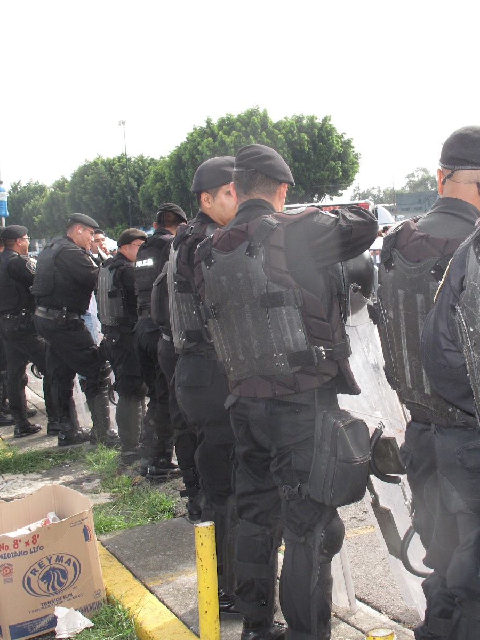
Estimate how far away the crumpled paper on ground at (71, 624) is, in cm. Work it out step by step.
Edge pixels: (56, 624), (93, 624)
True size: about 17.7 cm
Apparent size = 93 - 56 = 37 px
Focal length: about 710 px
Depth = focal length * true size / apparent size = 710 * 17.7 / 37 = 339.6 cm
